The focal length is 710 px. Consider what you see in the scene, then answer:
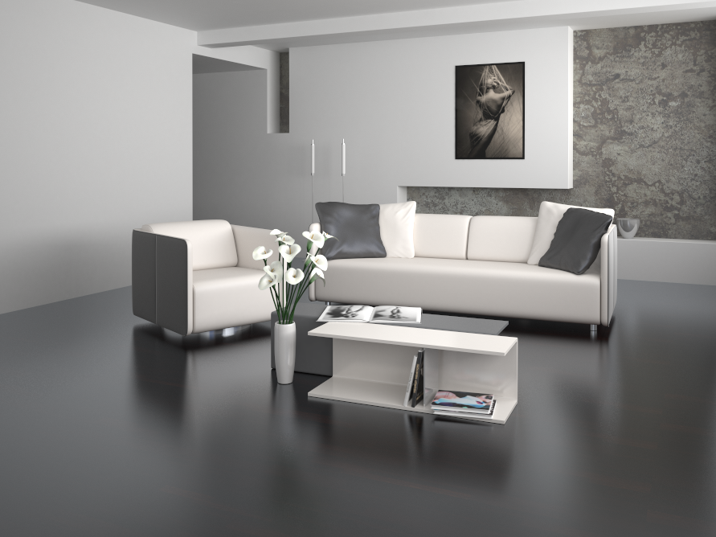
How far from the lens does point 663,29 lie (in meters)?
6.65

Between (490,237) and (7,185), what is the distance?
12.2ft

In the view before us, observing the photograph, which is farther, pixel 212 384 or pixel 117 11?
pixel 117 11

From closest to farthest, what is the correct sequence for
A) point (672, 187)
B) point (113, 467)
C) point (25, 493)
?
1. point (25, 493)
2. point (113, 467)
3. point (672, 187)

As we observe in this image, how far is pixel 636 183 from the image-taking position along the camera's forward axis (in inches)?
275

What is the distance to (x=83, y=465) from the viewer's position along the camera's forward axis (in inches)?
112

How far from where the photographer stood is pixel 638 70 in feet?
22.3

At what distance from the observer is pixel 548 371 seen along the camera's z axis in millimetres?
3973

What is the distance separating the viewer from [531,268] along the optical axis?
202 inches

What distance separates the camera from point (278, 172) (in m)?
8.47

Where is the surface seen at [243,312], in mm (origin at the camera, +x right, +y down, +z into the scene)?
(-753, 282, 4777)

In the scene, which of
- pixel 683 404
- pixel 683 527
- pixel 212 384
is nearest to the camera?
pixel 683 527

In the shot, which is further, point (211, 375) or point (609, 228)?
point (609, 228)

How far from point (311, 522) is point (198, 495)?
44cm

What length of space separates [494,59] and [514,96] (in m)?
0.46

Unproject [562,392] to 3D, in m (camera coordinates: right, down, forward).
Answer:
(1.02, 0.61, 3.63)

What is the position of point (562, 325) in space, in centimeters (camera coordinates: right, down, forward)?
(143, 39, 502)

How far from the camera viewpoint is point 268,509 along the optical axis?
8.16ft

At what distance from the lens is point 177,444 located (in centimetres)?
302

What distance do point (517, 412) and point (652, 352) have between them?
144 cm

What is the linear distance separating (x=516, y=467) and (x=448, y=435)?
380 millimetres

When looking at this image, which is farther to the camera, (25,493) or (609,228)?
(609,228)

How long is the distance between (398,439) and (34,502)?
1.37m
